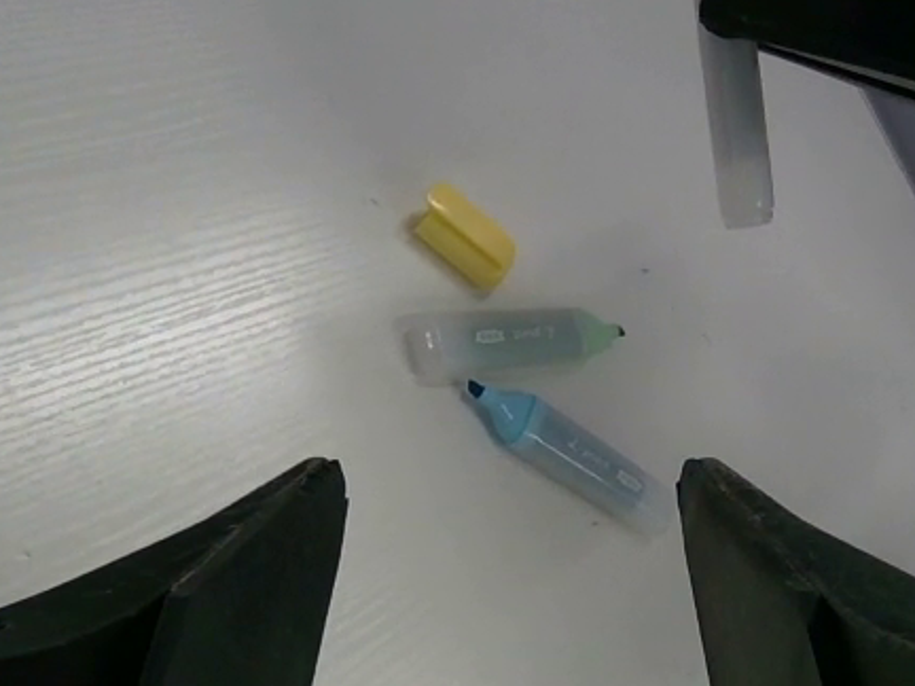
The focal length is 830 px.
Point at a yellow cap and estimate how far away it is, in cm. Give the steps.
Pixel: (454, 227)
Edge pixels: (428, 204), (507, 272)
Span in the image = √((507 − 428)² + (272 − 204)²) = 104 px
Actual span ≈ 4.0 cm
Distance = focal length × actual span / span in the image = 830 × 4.0 / 104 = 31.9 cm
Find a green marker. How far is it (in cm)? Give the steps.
Pixel: (477, 344)
Edge pixels: (512, 311), (515, 368)
Span in the image = √((515 − 512)² + (368 − 311)²) = 57 px
Actual span ≈ 2.2 cm
Distance = focal length × actual span / span in the image = 830 × 2.2 / 57 = 32.0 cm
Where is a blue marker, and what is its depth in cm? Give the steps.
Pixel: (528, 428)
Edge pixels: (552, 478), (583, 430)
Span in the image = √((583 − 552)² + (478 − 430)²) = 57 px
Actual span ≈ 2.2 cm
Distance = focal length × actual span / span in the image = 830 × 2.2 / 57 = 32.0 cm
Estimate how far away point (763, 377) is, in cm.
42.6
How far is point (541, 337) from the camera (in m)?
0.330
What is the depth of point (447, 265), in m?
0.331
